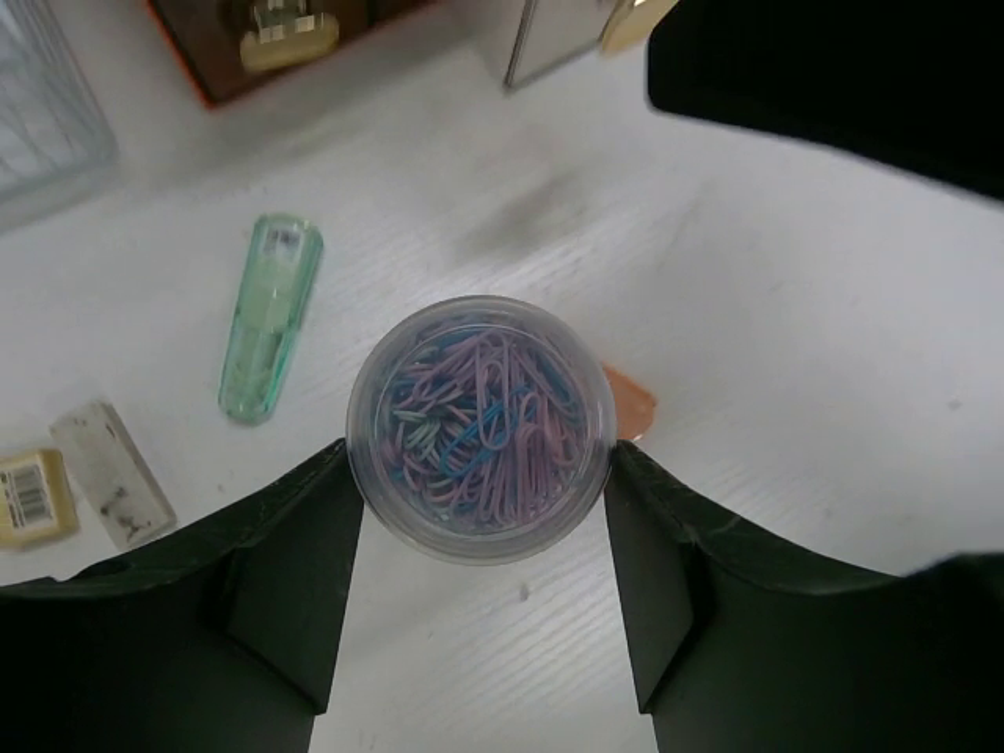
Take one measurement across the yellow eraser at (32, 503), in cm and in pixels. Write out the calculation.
Real size ≈ 3.2 cm
Edges: (22, 455), (40, 539)
Size in pixels = √((40 − 22)² + (539 − 455)²) = 86 px
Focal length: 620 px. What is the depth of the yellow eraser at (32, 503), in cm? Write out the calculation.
Distance from the camera = focal length × real size ÷ size in pixels = 620 × 3.2 ÷ 86 = 23.1 cm
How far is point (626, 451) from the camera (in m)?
0.131
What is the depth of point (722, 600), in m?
0.069
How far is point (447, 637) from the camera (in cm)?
25.4
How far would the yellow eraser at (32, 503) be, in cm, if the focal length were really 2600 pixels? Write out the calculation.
Distance from the camera = focal length × real size ÷ size in pixels = 2600 × 3.2 ÷ 86 = 96.7 cm
